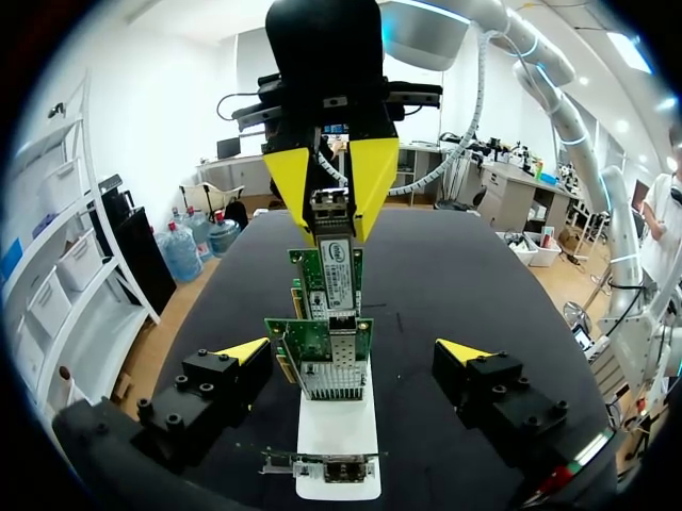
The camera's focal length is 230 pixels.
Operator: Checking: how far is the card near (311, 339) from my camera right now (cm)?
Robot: 13.8 centimetres
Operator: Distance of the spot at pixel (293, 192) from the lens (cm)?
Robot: 11.4 centimetres
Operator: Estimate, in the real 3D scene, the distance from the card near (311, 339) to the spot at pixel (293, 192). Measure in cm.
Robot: 9.1 centimetres
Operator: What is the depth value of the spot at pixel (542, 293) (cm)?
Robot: 33.7 centimetres
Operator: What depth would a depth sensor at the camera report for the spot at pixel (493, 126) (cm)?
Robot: 213.5 centimetres
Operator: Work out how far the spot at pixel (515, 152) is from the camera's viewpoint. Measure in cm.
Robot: 203.6 centimetres
